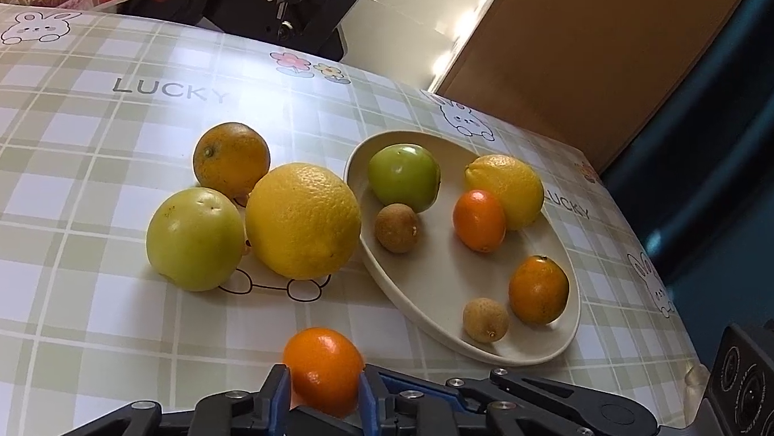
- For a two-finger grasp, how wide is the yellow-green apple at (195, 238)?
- Around 4.2 cm
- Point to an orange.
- (231, 159)
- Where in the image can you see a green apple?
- (403, 177)
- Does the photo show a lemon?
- Yes
